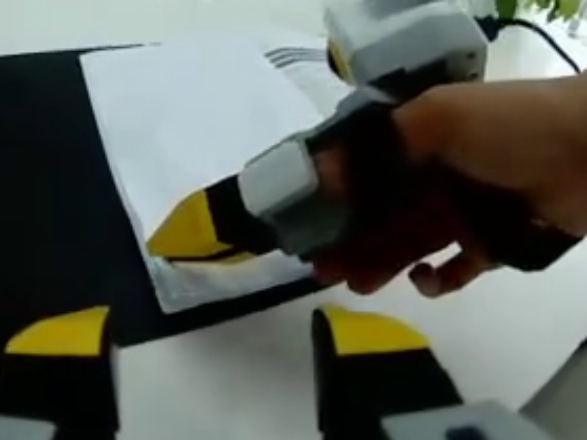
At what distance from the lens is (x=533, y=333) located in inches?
10.69

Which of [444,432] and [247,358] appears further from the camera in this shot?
[247,358]

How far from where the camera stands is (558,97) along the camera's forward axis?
13.5cm

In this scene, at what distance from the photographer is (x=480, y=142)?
148 millimetres

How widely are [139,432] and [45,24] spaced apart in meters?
0.447

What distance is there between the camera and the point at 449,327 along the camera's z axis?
26.3 cm

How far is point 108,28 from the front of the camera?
432 millimetres

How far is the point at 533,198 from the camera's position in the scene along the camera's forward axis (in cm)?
15.3

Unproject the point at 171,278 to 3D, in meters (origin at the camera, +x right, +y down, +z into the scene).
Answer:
(-0.066, 0.034, 0.238)

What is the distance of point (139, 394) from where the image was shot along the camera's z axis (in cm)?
19.0

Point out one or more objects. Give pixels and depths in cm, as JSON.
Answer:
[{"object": "folder", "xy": [26, 215], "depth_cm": 23.6}]

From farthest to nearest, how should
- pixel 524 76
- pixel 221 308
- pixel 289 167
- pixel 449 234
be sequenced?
pixel 524 76 > pixel 221 308 > pixel 449 234 > pixel 289 167

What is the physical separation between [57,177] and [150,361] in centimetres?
14.3

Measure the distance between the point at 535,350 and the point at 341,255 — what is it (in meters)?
0.171

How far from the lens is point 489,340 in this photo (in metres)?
0.262

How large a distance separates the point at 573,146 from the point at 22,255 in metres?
0.268

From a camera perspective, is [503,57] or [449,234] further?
[503,57]

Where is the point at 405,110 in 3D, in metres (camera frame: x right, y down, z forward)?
(0.044, -0.040, 0.163)
